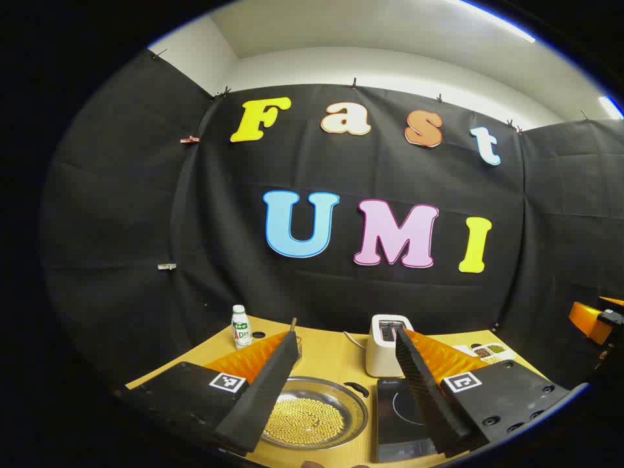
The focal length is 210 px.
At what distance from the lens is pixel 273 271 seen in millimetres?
926

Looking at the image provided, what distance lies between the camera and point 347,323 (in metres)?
0.856

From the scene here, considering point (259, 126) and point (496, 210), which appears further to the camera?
point (259, 126)

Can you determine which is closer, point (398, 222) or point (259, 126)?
point (398, 222)

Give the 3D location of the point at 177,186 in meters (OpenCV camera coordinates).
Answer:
(-0.743, -0.291, 0.938)

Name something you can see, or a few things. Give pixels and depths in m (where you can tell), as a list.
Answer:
- pot (315, 413)
- wire basket (298, 341)
- bottle (241, 326): 0.574 m
- small black handle (357, 388): 0.403 m
- black induction cooktop (402, 415)
- white toaster (385, 344): 0.445 m

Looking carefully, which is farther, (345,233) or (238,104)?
(238,104)

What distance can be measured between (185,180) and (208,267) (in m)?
0.548

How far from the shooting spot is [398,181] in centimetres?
85.1

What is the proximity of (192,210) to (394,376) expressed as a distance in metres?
1.201

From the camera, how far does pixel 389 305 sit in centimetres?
81.2

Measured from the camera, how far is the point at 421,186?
832 mm

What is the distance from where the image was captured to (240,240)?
3.135 feet

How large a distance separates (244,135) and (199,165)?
0.317m

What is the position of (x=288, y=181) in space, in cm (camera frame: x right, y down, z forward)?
(-11.3, -27.9, 94.1)

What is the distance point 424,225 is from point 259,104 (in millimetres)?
1189

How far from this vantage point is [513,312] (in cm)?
66.3

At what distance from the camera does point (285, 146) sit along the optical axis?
959 millimetres
